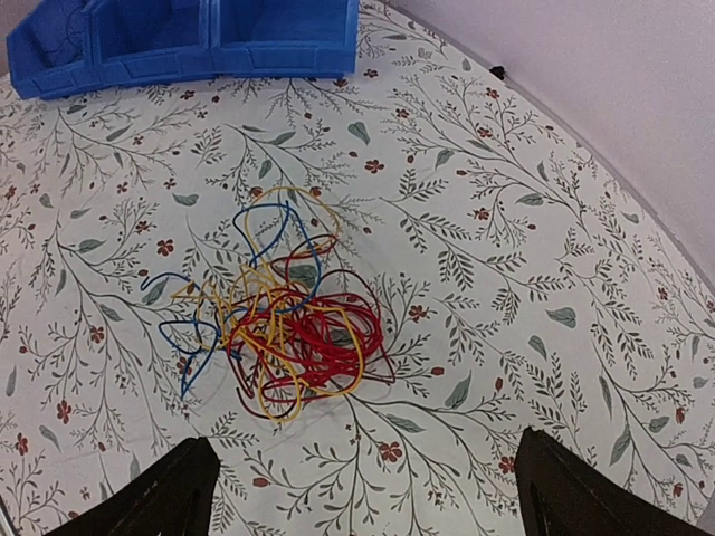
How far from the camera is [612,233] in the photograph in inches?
13.16

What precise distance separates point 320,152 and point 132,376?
25.6cm

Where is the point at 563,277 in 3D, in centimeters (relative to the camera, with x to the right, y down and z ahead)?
(18.4, 1.1, 30.9)

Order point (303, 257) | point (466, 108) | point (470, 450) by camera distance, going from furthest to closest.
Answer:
point (466, 108) > point (303, 257) > point (470, 450)

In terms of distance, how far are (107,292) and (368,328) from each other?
223 millimetres

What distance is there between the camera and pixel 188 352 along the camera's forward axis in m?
0.263

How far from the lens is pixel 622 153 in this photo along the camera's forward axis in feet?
1.221

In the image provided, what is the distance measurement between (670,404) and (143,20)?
2.493ft

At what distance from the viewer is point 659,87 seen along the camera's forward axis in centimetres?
28.3

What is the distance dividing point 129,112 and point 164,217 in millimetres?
174

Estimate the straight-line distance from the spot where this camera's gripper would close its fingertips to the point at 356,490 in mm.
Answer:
173

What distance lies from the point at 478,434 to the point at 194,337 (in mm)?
224

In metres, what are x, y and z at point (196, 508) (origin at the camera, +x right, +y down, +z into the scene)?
(-0.044, 0.065, 0.082)

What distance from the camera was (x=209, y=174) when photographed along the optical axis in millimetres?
330

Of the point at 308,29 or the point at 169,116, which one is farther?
the point at 308,29

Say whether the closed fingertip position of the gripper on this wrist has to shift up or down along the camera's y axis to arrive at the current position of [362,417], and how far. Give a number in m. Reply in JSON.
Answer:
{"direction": "down", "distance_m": 0.054}

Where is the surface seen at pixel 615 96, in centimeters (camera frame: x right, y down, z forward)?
(29.1, -19.2, 33.7)

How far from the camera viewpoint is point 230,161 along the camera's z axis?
33.7 cm

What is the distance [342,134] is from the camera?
0.358 m

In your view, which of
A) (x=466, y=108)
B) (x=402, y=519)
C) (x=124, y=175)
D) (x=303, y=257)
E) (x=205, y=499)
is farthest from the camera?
(x=466, y=108)

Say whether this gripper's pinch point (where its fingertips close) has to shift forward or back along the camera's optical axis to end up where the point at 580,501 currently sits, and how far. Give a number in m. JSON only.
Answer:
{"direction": "back", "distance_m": 0.033}

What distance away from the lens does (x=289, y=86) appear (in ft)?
1.263

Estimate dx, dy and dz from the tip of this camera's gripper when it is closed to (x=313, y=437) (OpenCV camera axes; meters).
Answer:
(-0.033, 0.067, 0.152)

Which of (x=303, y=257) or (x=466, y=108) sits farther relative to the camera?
(x=466, y=108)

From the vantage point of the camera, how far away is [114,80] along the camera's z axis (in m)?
0.349

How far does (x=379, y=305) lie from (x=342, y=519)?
0.162 metres
